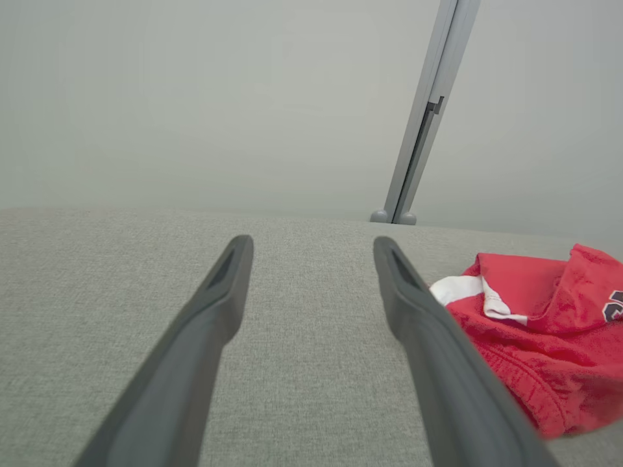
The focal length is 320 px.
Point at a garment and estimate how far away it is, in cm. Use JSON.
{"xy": [599, 333], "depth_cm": 21.9}
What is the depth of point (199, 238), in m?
0.348
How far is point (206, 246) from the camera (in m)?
0.334
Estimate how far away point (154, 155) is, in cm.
64.1
